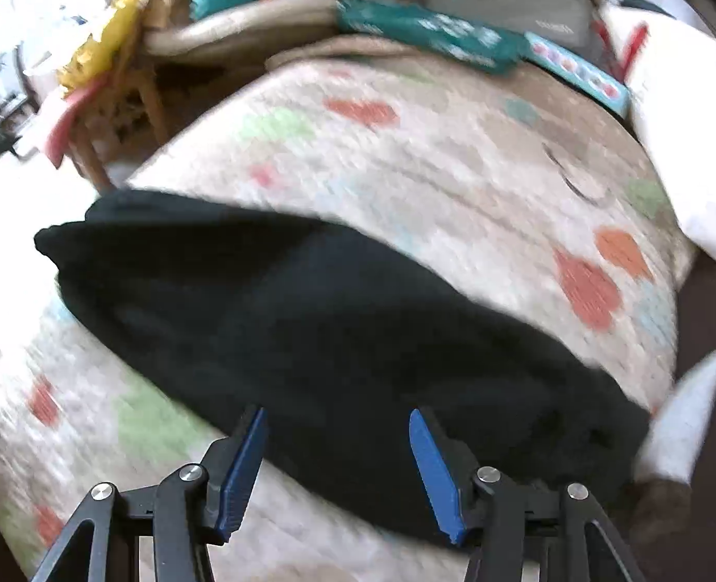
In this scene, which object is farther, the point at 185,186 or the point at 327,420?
the point at 185,186

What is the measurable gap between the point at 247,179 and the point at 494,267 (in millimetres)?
236

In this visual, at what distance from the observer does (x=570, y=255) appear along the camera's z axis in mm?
269

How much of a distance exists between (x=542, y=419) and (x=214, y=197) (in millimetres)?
314

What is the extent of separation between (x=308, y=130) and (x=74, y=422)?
1.172 feet

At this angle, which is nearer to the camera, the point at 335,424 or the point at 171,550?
the point at 171,550

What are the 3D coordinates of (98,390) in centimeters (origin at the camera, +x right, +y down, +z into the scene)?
(-19.0, 6.7, 16.8)

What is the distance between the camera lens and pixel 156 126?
73.9 cm

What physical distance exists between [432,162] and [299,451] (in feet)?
0.967

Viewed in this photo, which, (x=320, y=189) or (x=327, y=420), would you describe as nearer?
(x=327, y=420)

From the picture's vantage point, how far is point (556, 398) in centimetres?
17.6

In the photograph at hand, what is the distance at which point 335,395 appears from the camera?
184 mm

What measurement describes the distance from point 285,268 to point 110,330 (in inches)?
5.73

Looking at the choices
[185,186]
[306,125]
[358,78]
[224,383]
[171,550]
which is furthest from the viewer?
[358,78]

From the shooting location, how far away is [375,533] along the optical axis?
15.0 cm

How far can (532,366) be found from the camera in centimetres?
18.2

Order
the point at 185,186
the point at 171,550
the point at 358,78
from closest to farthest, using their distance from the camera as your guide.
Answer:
the point at 171,550
the point at 185,186
the point at 358,78

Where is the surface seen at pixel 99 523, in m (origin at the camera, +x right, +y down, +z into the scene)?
(-0.058, 0.050, 0.038)

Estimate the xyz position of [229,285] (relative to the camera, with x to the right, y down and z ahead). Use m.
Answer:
(-0.084, -0.005, 0.199)

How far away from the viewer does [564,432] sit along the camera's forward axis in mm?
167

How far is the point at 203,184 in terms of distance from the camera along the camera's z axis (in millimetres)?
268

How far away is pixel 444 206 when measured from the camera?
0.287 metres

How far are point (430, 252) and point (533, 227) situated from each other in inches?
4.77
